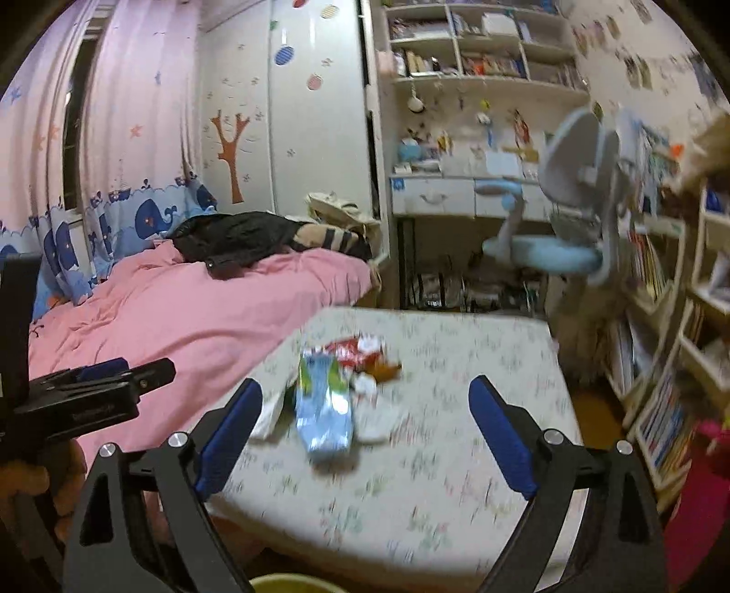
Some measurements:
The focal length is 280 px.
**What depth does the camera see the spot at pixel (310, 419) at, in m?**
It's about 0.272 meters away.

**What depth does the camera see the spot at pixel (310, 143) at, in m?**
It's about 1.260 meters away.

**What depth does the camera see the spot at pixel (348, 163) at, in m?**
It's about 1.249 meters away.

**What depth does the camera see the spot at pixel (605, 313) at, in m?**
It's about 0.761 meters away.

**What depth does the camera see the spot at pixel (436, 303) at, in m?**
It's about 1.607 meters away.

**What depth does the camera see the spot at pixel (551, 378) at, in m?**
It's about 0.346 meters away.

